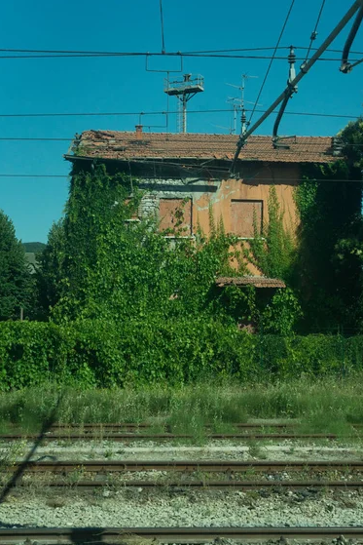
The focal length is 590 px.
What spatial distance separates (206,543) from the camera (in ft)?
22.6

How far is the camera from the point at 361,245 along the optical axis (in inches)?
785

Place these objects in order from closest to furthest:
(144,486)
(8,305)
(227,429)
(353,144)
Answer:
1. (144,486)
2. (227,429)
3. (353,144)
4. (8,305)

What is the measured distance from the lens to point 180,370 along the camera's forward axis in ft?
55.5

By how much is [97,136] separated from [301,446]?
1559cm

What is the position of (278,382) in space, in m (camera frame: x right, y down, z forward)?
(2.72, 3.08, 16.51)

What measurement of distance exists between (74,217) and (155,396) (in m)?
8.63

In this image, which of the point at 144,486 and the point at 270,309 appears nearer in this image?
the point at 144,486

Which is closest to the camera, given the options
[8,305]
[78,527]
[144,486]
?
[78,527]

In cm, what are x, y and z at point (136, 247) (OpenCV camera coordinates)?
(-159, -90, 2096)

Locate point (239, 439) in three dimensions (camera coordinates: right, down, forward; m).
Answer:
(1.17, 3.33, 11.80)

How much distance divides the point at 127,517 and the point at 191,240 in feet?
46.5

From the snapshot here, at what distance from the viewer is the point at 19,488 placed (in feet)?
28.8

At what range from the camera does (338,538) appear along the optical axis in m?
6.97

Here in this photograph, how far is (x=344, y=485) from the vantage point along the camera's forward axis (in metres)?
9.01

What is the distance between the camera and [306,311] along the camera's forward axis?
2177cm

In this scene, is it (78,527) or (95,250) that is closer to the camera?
(78,527)

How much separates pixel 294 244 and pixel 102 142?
8.13 m

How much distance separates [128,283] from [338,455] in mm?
11382

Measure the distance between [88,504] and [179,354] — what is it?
29.2 ft

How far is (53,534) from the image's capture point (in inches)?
272

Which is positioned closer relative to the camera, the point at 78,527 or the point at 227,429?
the point at 78,527

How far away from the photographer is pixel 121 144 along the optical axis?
2230 cm
